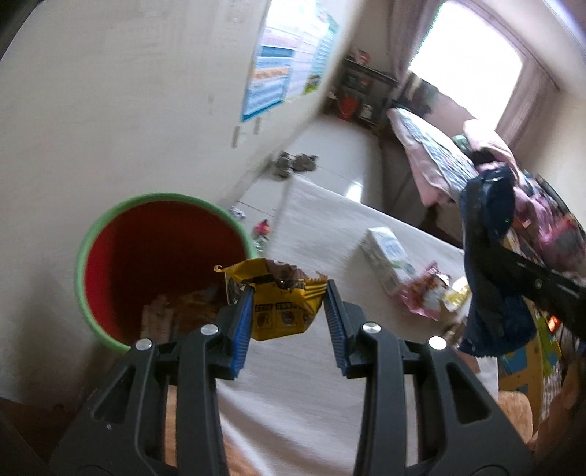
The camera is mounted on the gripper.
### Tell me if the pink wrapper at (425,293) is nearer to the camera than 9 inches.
No

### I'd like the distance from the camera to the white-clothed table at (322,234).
About 14.8 inches

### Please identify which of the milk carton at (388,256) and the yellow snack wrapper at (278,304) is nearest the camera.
The yellow snack wrapper

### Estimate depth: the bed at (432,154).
About 34.9 inches

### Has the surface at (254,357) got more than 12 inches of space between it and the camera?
No

